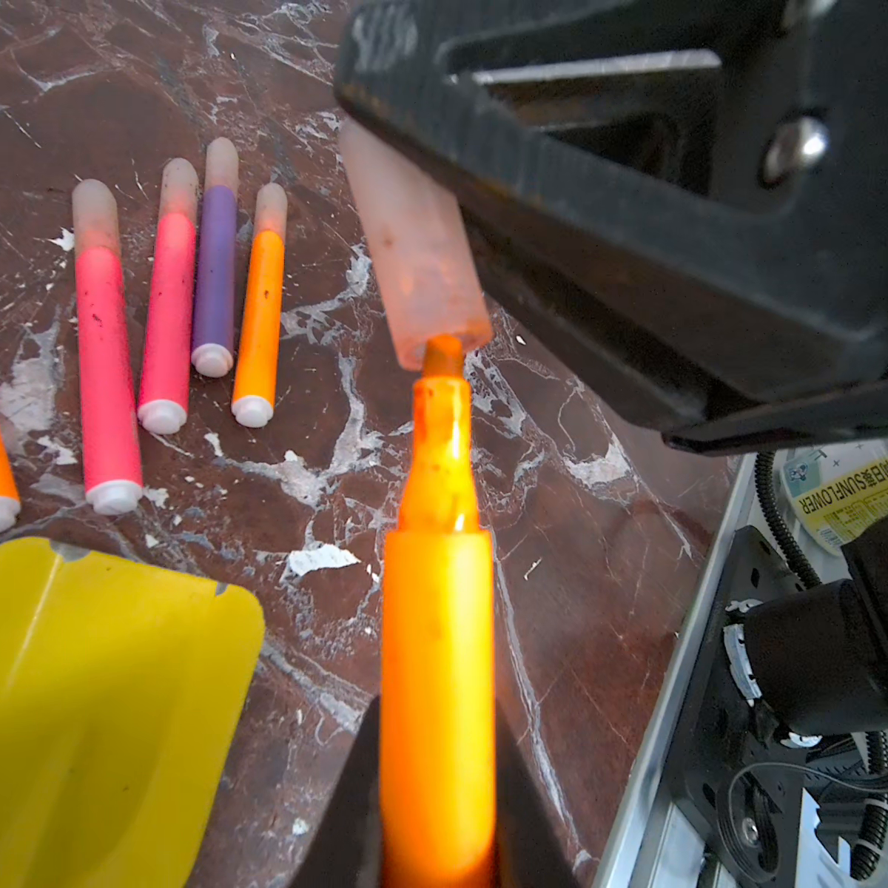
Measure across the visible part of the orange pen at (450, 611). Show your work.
Physical span ≈ 1.4 cm
Opposite edges: (382, 611), (493, 611)
Apparent span = 493 - 382 = 111 px
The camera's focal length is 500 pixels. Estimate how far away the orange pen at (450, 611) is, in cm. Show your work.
Depth = focal length · physical span / apparent span = 500 · 1.4 / 111 = 6.3 cm
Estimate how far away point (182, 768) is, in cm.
13.4
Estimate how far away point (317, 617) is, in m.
0.18
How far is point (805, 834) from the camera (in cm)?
24.7
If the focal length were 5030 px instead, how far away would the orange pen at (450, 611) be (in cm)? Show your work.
Depth = focal length · physical span / apparent span = 5030 · 1.4 / 111 = 63.4 cm
